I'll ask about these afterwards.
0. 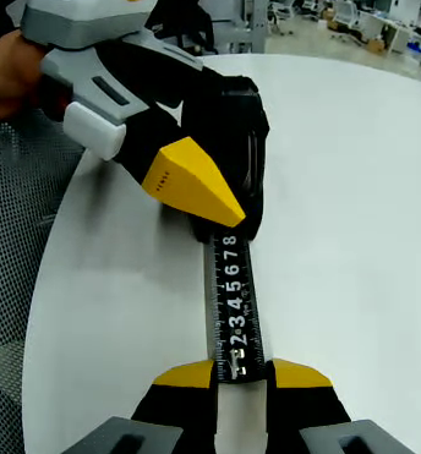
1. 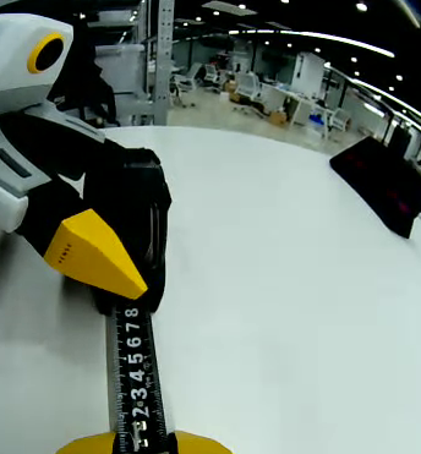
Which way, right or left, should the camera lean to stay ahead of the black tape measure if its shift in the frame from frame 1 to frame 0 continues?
Right

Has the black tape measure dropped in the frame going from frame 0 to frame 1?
Yes

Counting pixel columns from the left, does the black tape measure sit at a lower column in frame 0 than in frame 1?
No

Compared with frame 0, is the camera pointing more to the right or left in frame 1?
Right

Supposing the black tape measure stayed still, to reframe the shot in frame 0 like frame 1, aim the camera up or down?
Up

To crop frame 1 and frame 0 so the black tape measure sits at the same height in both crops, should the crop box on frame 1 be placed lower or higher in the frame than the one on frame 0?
Lower

